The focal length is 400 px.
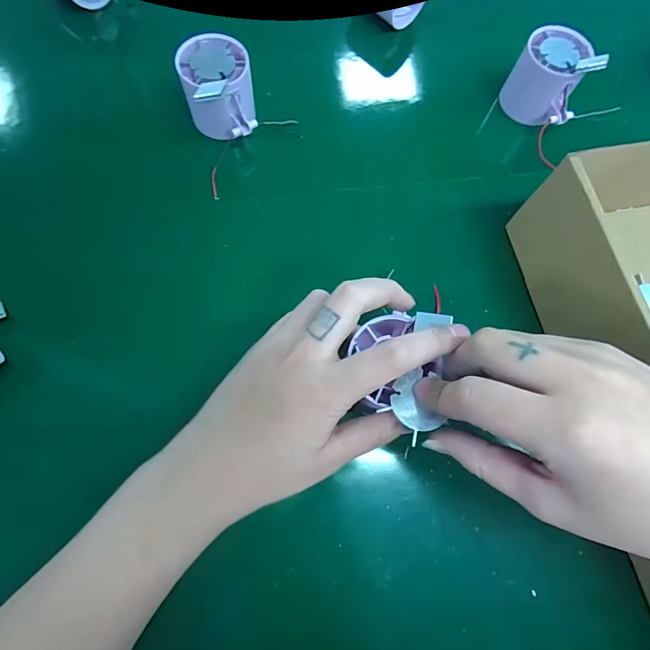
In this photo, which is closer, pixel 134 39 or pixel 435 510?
pixel 435 510

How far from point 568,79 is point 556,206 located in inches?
5.92

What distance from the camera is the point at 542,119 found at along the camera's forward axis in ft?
1.17

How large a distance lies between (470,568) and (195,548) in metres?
0.16

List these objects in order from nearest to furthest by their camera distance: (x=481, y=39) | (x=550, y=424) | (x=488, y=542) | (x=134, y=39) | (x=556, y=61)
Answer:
(x=550, y=424), (x=488, y=542), (x=556, y=61), (x=134, y=39), (x=481, y=39)

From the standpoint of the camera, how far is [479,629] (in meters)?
0.23

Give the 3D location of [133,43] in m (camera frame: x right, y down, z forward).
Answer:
(-0.211, -0.309, 0.445)

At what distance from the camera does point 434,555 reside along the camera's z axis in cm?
24.5

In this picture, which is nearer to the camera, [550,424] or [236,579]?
[550,424]

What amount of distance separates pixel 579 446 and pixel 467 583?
0.14m

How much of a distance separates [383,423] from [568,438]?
0.319 feet

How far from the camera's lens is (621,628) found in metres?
0.24

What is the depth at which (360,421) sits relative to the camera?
226 millimetres

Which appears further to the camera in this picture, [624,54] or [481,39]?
[481,39]

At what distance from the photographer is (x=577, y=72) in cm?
32.4

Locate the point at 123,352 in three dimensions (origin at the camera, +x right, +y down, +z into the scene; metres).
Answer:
(-0.323, 0.044, 0.647)

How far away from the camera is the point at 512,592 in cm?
24.0

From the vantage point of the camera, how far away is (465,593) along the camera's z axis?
239 mm

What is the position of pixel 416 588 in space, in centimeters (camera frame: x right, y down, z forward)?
(5.4, 15.6, 24.0)

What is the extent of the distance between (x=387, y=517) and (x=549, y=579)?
102mm

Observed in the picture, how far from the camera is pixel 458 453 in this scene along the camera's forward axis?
0.645ft

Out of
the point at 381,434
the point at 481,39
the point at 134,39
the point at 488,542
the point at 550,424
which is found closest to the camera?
the point at 550,424

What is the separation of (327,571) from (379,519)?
43 millimetres
